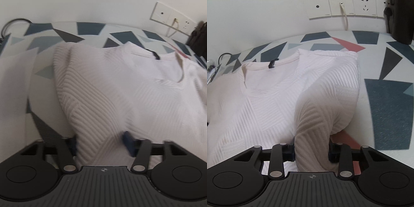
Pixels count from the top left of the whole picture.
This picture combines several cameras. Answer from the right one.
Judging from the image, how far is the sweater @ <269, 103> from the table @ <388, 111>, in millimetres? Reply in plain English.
The straight-line distance between the sweater @ <269, 103> and the table @ <388, 111> is 221 millimetres.
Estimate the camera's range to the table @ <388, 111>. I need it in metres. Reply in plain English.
In camera coordinates, the table @ <388, 111> has a depth of 0.171 metres.
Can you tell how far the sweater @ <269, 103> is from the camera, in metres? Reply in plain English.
From where the picture was taken, the sweater @ <269, 103> is about 0.227 metres away.
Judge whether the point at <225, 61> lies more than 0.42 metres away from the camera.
yes
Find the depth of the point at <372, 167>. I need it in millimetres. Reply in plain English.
The z-distance from the camera to the point at <372, 167> is 55 millimetres.
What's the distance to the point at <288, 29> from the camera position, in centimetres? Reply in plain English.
Relative to the camera, the point at <288, 29> sits at a depth of 42.3 centimetres.
